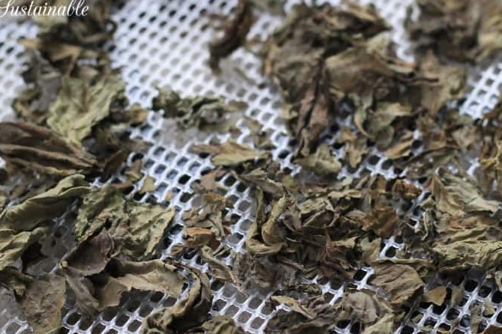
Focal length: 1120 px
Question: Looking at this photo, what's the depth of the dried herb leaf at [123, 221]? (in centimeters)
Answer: 31.8

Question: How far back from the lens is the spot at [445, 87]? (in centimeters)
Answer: 34.8

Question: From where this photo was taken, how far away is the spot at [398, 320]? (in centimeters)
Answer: 30.3

